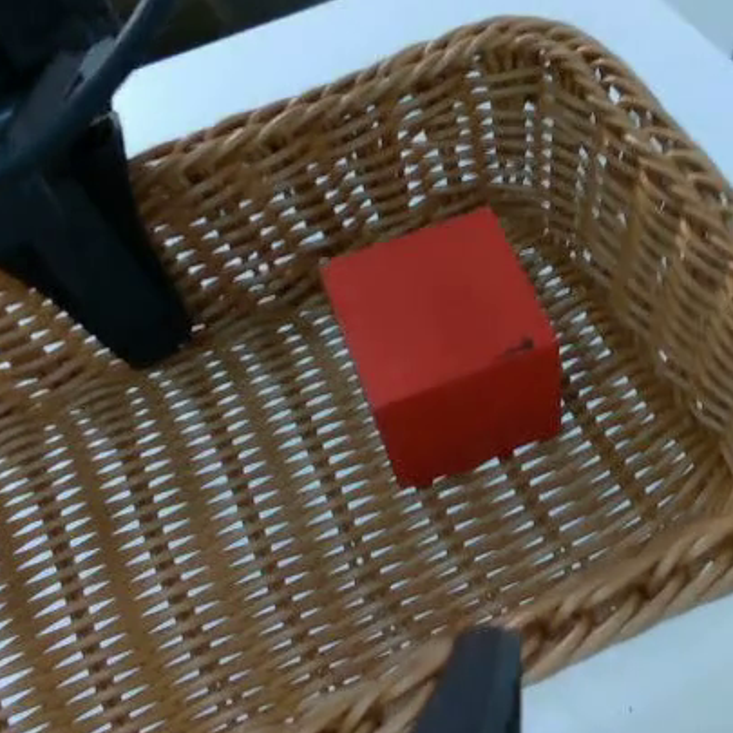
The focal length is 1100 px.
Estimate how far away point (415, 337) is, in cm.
28.6
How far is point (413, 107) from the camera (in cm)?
34.5
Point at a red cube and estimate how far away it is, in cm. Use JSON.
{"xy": [446, 342], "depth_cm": 28.5}
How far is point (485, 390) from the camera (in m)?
0.291
